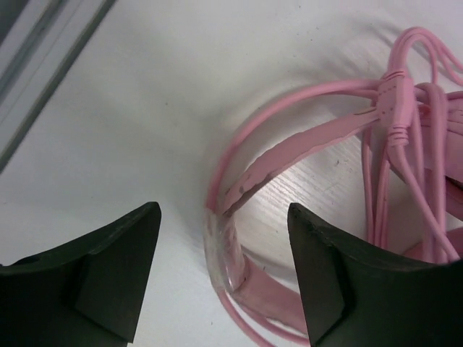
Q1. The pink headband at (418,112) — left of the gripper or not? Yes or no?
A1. No.

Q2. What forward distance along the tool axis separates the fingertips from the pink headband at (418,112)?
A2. 4.0 cm.

